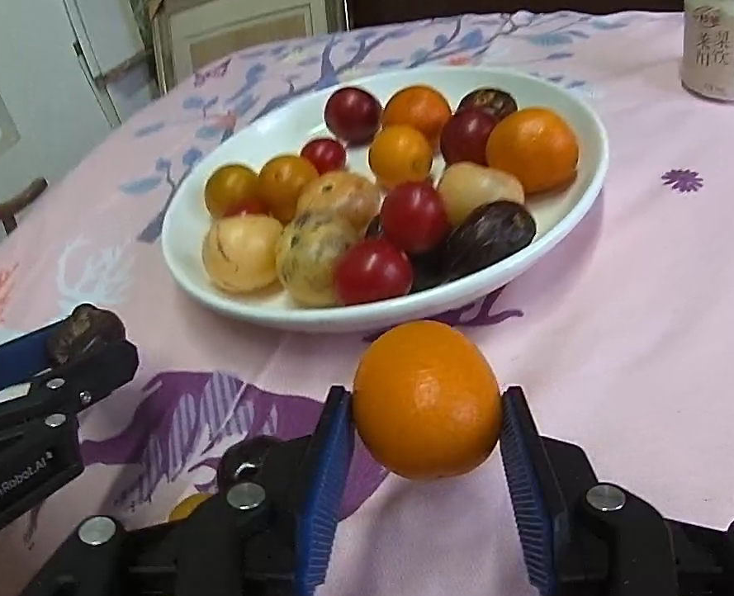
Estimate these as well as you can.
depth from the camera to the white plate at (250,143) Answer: Roughly 0.349m.
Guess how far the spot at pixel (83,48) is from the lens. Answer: Approximately 1.153m.
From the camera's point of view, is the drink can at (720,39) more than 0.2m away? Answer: Yes
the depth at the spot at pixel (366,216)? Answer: Close to 0.249m.
